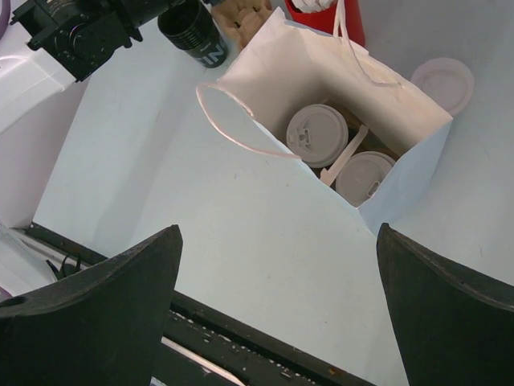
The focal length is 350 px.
The distance from the camera to the white lid @ <317, 126> is 494mm.
Relative to the end effector, the white lid @ <317, 126> falls on the right.
